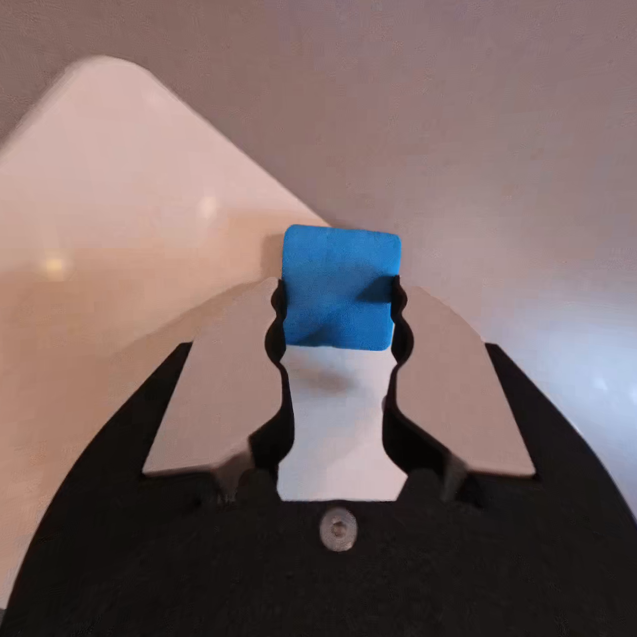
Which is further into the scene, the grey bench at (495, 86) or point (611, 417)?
Of the grey bench at (495, 86) and point (611, 417), the one sitting further away is point (611, 417).

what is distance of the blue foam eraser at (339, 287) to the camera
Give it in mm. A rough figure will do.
The picture puts the blue foam eraser at (339, 287) at a depth of 133 millimetres.

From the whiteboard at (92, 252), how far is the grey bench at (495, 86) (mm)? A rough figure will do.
The segment joining the whiteboard at (92, 252) and the grey bench at (495, 86) has a length of 203 millimetres.

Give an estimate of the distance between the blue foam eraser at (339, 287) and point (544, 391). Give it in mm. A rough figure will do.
The Euclidean distance from the blue foam eraser at (339, 287) to point (544, 391) measures 135 millimetres.

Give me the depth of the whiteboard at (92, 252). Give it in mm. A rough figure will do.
The camera depth at the whiteboard at (92, 252) is 145 millimetres.

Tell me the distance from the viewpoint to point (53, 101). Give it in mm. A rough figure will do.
Point (53, 101) lies at roughly 135 millimetres from the camera.

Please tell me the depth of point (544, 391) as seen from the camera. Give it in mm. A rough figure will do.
The distance between the lens and point (544, 391) is 173 millimetres.

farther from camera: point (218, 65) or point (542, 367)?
Depth comparison of point (218, 65) and point (542, 367): the farther is point (542, 367).

